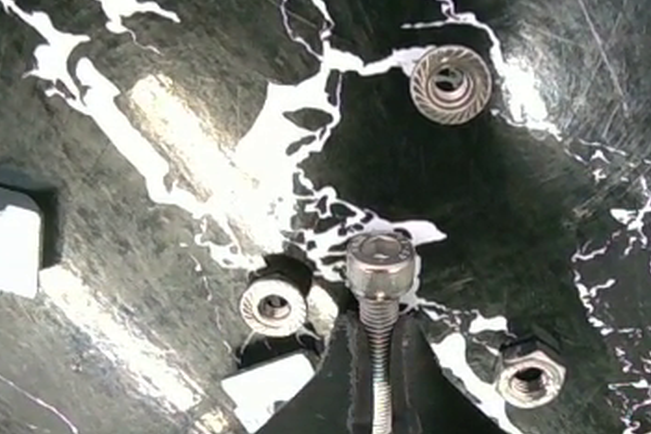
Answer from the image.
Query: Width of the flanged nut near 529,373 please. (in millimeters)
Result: Looks like 14 millimeters.
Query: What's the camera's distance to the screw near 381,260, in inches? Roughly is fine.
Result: About 5 inches from the camera.
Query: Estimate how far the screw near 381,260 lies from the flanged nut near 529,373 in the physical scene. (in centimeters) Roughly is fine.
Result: Approximately 5 centimeters.
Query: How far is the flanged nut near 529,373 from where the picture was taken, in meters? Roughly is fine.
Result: 0.16 meters, roughly.
